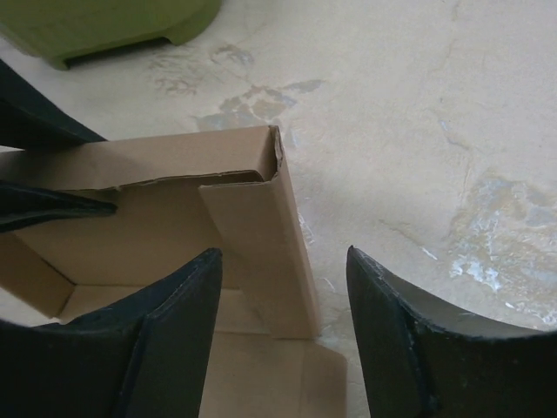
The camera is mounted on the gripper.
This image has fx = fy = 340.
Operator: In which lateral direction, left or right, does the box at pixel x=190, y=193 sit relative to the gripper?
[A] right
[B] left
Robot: B
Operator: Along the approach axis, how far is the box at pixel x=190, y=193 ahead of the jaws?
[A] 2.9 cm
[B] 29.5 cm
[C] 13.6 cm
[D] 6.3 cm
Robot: A
